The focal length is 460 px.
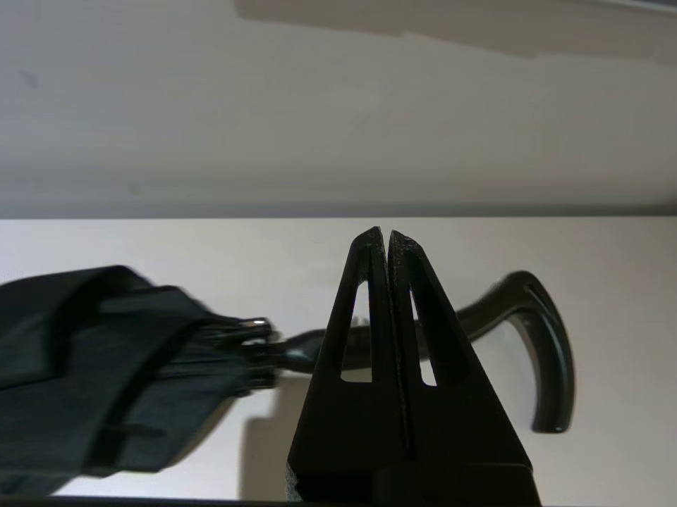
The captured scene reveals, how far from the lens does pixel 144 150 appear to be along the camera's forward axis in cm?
29.5

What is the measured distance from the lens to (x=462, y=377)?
0.286ft

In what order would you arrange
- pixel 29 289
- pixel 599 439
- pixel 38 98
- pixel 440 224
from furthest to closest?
pixel 440 224
pixel 599 439
pixel 38 98
pixel 29 289

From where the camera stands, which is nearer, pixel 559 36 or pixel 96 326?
pixel 96 326

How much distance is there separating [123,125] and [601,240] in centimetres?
38.4

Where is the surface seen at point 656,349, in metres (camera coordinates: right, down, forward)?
(0.246, 0.075, 0.346)

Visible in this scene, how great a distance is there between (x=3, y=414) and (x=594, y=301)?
380 millimetres

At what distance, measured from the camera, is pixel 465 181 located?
37.9 cm

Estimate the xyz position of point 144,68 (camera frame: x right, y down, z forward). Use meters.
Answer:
(-0.103, -0.099, 0.247)

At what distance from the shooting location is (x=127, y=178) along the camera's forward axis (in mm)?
313

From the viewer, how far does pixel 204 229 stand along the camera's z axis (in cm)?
31.1

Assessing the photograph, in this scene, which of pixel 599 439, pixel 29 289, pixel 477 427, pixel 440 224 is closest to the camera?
pixel 477 427

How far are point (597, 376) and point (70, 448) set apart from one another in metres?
0.323

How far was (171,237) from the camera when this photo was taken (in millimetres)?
302

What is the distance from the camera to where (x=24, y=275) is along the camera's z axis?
270 millimetres

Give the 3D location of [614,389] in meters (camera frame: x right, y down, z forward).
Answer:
(0.197, 0.097, 0.318)

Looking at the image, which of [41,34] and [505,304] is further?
[505,304]

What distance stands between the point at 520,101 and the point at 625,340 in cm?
19.9

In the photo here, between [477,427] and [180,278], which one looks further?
[180,278]

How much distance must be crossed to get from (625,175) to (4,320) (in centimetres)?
46.8

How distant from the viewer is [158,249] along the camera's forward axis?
29.5 centimetres

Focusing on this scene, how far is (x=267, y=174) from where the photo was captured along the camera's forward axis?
33.3 cm

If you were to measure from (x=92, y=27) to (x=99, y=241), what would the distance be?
12.7 cm
